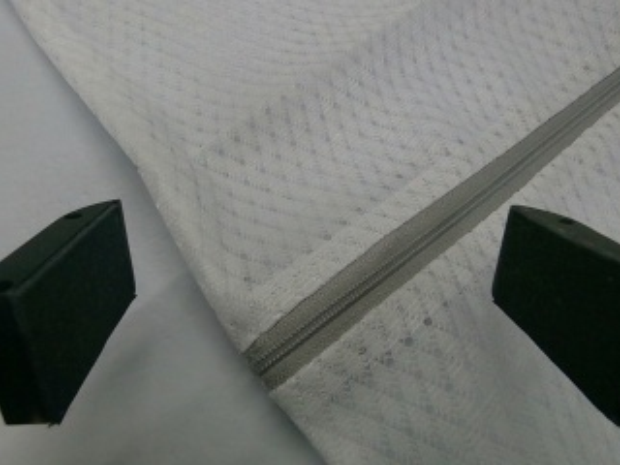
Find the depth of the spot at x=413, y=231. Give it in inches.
~5.3 in
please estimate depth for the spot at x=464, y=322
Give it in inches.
~5.0 in
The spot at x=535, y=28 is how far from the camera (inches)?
~6.9 in
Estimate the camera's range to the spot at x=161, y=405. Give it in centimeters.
~10.7 cm
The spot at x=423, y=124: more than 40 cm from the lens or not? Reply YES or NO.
NO
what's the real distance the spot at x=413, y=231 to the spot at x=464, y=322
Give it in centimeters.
~3.1 cm
